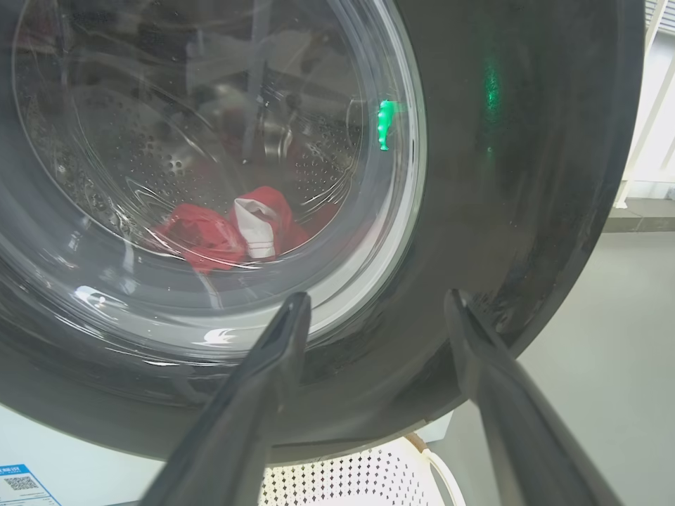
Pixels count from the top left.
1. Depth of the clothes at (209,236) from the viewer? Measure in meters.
It's about 0.392 meters away.
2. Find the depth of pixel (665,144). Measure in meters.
Roughly 1.470 meters from the viewpoint.
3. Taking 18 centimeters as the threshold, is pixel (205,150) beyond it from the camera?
yes
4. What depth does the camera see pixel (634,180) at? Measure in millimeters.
1520 millimeters or so.
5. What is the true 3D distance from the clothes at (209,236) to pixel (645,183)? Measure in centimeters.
My estimate is 211.0 centimeters.
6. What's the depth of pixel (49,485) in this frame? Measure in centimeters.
Its depth is about 41.3 centimeters.
